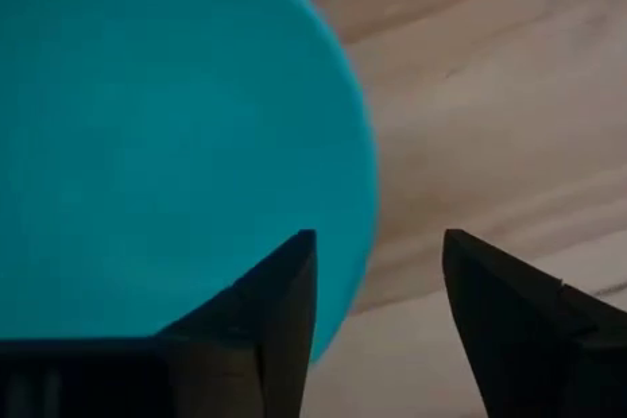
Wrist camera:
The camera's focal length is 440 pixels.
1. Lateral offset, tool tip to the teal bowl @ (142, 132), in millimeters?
99 millimeters left
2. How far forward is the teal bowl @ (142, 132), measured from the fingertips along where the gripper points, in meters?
approx. 0.088 meters
